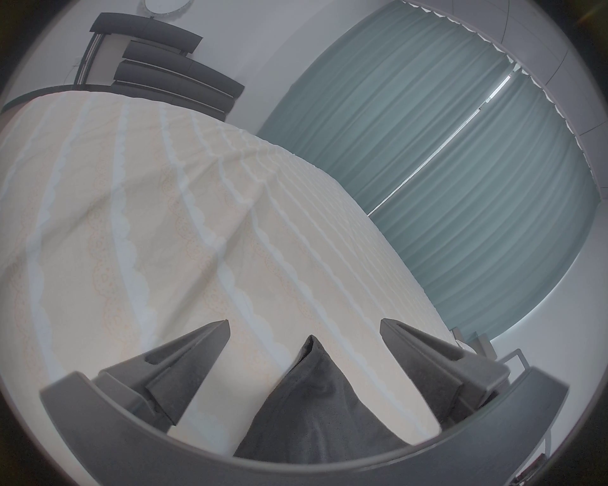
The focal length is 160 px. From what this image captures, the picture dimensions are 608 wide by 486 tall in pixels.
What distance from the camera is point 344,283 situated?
0.263 meters

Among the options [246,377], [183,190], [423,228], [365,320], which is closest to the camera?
[246,377]

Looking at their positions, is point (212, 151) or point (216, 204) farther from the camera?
point (212, 151)

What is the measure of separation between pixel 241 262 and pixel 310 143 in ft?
5.503

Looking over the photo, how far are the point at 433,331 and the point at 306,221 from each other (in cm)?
67.9

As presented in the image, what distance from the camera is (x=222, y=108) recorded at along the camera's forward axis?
1278 millimetres

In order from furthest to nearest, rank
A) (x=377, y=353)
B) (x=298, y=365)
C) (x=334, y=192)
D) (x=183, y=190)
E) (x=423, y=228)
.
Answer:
(x=423, y=228), (x=334, y=192), (x=377, y=353), (x=183, y=190), (x=298, y=365)

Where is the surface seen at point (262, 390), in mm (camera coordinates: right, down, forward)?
(-29, 105, 90)

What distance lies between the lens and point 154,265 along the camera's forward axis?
94 mm

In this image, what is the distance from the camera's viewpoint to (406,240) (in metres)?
1.192

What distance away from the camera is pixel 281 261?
0.647ft

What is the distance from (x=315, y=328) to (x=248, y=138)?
487 millimetres

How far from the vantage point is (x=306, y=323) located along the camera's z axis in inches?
6.24

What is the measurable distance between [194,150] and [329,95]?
69.30 inches

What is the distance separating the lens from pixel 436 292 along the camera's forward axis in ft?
3.609

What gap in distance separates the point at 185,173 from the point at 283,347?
0.224 metres

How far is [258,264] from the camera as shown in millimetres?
168

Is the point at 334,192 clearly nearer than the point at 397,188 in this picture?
Yes

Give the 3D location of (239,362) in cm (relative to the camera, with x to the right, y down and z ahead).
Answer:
(-4.5, 8.5, 9.6)

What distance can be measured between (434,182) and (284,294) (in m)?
1.421

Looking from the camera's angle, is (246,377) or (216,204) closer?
(246,377)

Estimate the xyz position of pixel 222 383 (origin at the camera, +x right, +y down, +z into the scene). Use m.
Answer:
(-0.052, 0.091, 0.079)

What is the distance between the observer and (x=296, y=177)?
1.592ft
